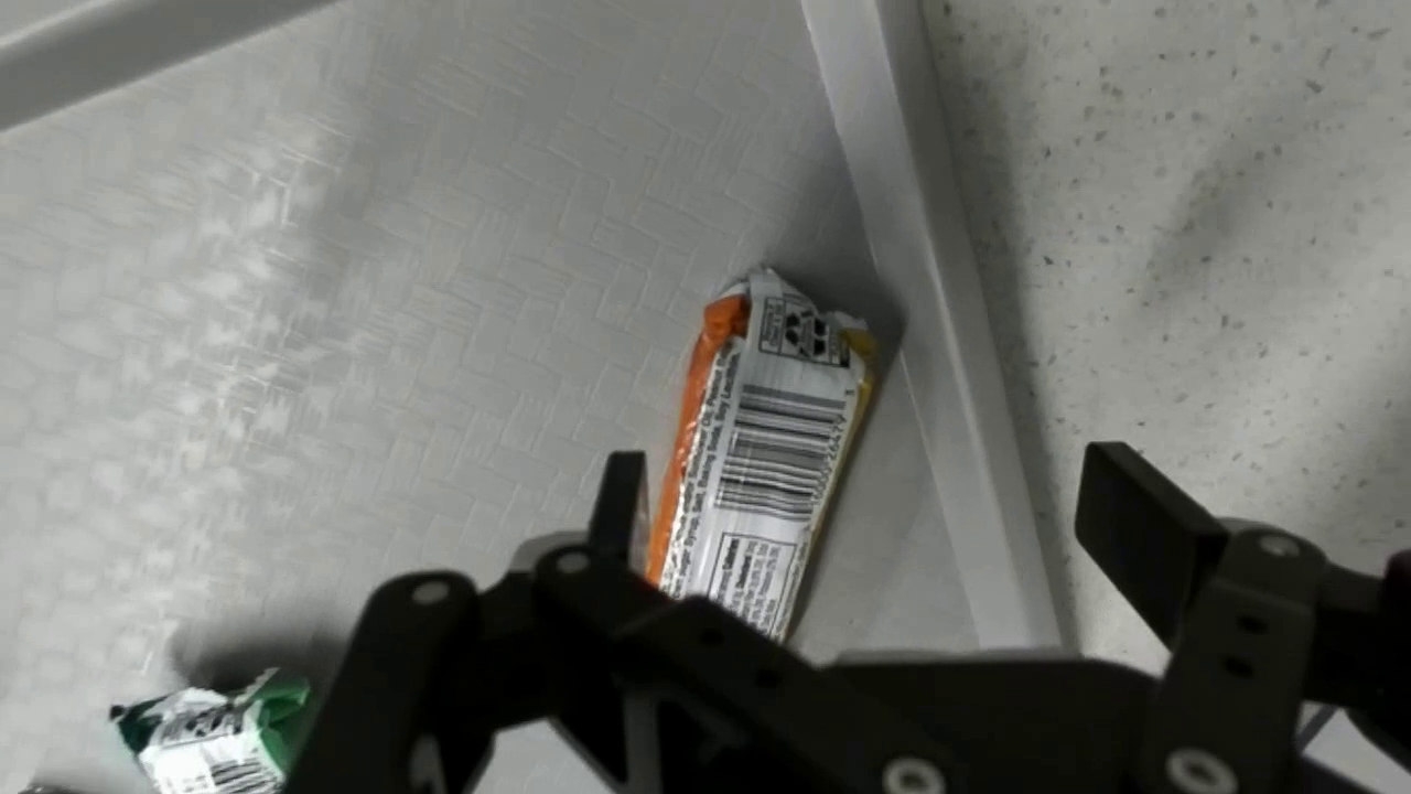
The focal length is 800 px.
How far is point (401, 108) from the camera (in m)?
0.182
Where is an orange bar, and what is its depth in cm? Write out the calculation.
Pixel: (773, 442)
Edges: (678, 421), (840, 478)
Apparent size = sqrt((840 - 678)^2 + (478 - 421)^2) = 172 px
Physical size ≈ 4.1 cm
Depth = focal length * physical size / apparent size = 800 * 4.1 / 172 = 19.1 cm
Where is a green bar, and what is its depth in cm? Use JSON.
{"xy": [221, 739], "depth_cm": 20.9}
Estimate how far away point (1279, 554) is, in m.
0.110
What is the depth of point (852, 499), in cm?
22.6
